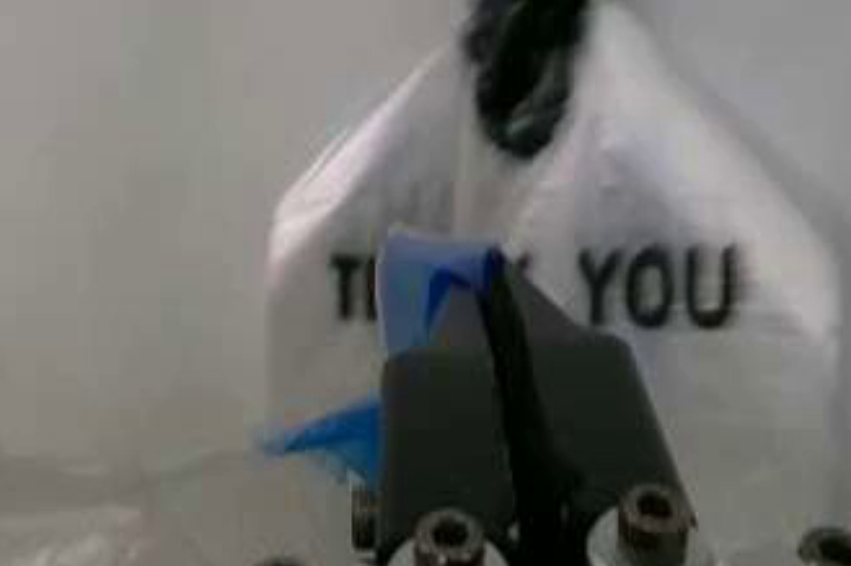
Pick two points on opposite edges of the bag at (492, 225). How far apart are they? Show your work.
Real span ≈ 30.2 cm
Edges: (304, 174), (836, 319)
Apparent span = sqrt((836 - 304)^2 + (319 - 174)^2) = 551 px
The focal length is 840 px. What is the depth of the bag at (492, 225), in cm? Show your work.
Depth = focal length * real span / apparent span = 840 * 30.2 / 551 = 46.0 cm
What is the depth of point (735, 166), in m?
0.407
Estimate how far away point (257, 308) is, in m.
0.574
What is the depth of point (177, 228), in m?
0.607
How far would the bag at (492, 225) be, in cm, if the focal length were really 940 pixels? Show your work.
Depth = focal length * real span / apparent span = 940 * 30.2 / 551 = 51.5 cm
